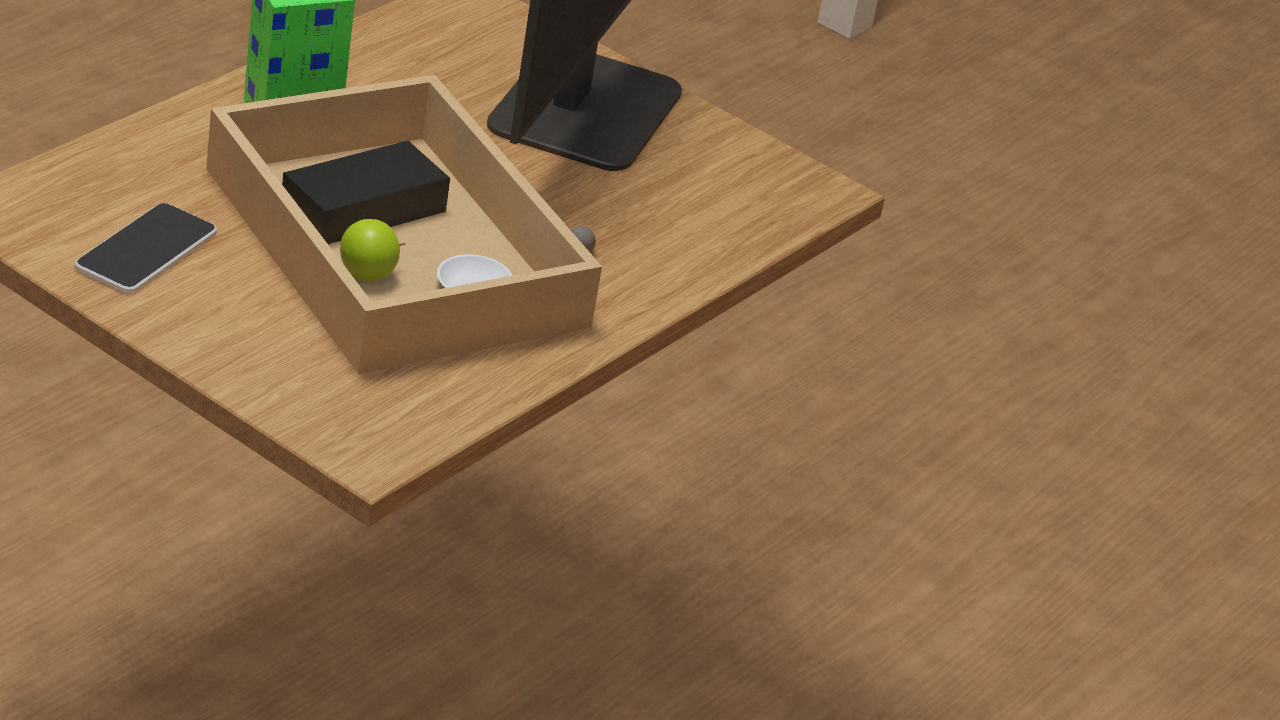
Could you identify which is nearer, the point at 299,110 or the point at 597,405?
the point at 299,110

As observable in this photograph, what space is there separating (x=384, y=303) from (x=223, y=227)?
28.1cm

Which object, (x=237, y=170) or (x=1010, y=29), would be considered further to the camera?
(x=1010, y=29)

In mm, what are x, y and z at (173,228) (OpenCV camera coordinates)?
(-474, -134, 3066)

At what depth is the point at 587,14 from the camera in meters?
3.247

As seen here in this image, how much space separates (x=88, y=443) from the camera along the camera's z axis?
13.272 ft

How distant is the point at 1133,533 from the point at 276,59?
5.212 ft

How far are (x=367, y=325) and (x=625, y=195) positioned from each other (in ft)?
1.523

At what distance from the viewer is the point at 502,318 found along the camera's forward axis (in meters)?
2.979

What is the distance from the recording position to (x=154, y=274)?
2.998m

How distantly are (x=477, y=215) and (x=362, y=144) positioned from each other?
6.53 inches

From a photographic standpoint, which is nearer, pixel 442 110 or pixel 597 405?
pixel 442 110

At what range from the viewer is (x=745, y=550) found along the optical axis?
13.354ft

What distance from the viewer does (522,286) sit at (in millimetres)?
2967

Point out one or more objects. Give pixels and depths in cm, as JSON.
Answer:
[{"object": "monitor", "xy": [583, 89], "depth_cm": 337.9}]

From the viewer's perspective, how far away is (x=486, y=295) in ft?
9.677

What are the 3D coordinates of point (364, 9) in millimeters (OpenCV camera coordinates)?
(-466, -593, 5104)

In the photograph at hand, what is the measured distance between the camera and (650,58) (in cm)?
511.4
